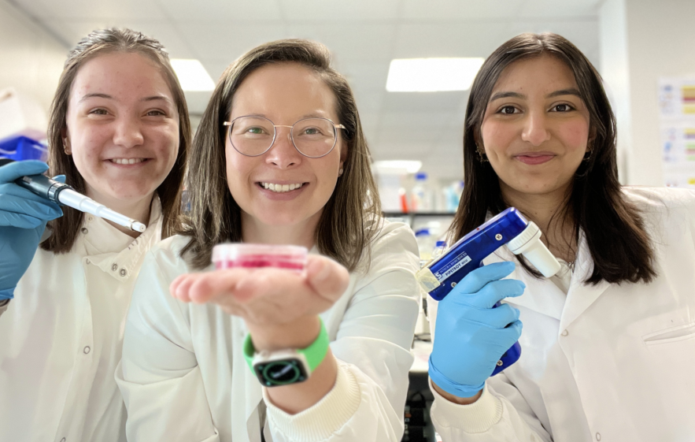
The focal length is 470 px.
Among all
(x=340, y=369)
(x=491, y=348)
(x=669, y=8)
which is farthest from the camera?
(x=669, y=8)

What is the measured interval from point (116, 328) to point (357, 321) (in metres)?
0.64

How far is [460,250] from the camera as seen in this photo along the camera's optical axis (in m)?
0.84

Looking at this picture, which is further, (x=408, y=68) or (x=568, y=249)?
(x=408, y=68)

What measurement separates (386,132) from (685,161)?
13.3ft

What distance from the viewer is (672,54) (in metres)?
3.35

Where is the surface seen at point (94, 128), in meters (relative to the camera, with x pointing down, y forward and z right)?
(-0.22, 1.11, -0.60)

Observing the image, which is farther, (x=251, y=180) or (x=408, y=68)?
(x=408, y=68)

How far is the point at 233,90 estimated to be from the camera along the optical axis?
3.27 feet

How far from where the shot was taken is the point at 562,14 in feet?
12.0

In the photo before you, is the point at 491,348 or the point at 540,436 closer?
the point at 491,348

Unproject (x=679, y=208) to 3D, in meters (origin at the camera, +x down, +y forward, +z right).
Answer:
(-0.03, 1.21, 0.86)

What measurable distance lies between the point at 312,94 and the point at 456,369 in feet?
2.01

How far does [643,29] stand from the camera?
3.35 m

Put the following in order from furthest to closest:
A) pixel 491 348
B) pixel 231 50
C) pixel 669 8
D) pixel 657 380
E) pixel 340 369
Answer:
1. pixel 231 50
2. pixel 669 8
3. pixel 657 380
4. pixel 491 348
5. pixel 340 369

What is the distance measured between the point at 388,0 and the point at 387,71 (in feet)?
4.11

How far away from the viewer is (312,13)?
3597 mm

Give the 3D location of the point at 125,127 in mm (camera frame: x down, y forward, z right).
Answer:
(-224, 1117, -530)

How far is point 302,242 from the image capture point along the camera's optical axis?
3.31ft

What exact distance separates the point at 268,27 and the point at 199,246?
330cm

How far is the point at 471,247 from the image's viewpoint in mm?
828

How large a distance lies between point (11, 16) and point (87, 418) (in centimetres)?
375

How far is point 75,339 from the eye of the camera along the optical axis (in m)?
1.11
